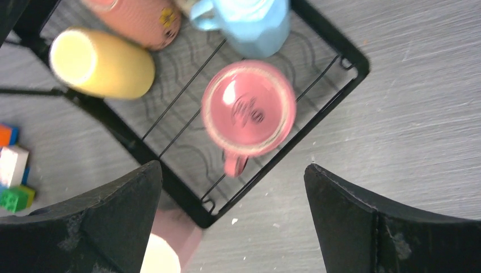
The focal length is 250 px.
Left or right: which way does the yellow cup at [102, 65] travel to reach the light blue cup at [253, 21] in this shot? Right.
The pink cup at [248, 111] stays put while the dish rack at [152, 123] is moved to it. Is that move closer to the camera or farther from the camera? Closer.
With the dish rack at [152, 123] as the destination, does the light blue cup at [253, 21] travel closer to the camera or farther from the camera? Farther.
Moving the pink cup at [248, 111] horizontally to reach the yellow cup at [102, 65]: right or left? Left.
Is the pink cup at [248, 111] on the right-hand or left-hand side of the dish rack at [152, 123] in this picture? Right.
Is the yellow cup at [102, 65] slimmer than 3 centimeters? No.
